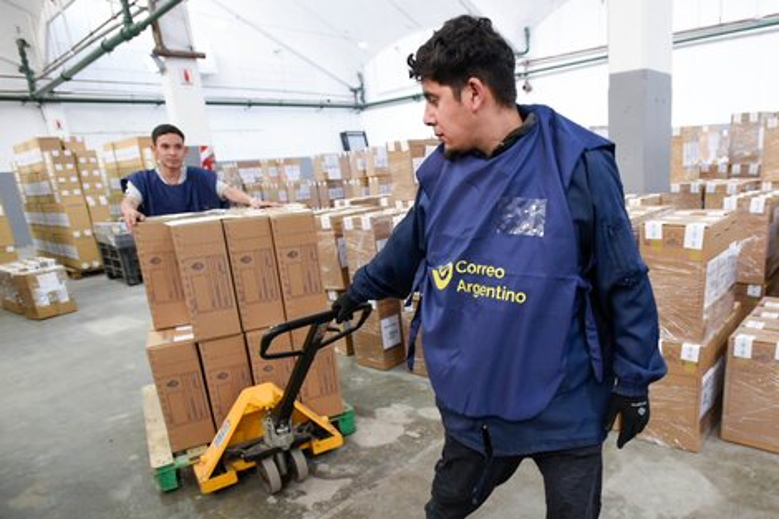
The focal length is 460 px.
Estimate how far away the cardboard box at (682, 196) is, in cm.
433.6
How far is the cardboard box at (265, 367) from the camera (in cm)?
257.6
